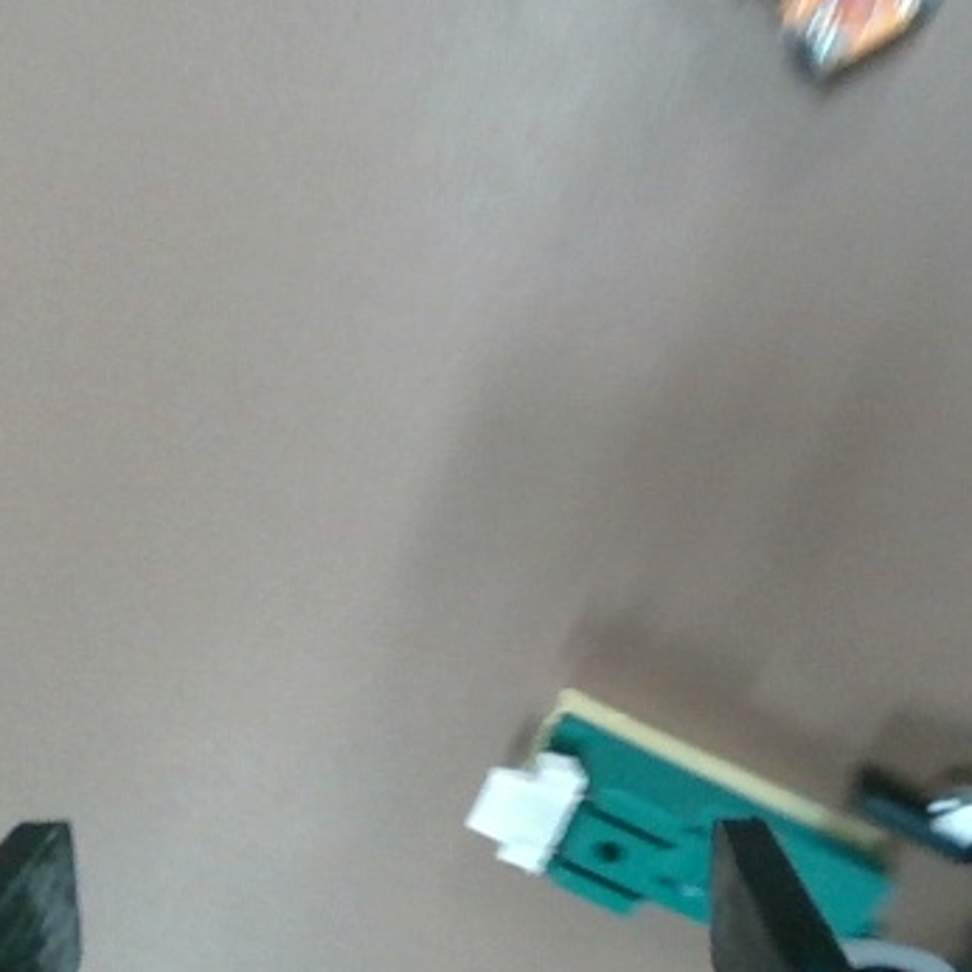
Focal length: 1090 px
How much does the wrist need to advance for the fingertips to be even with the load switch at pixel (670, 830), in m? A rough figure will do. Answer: 0.16 m
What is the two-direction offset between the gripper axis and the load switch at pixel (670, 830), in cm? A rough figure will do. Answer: right 7 cm, then down 7 cm
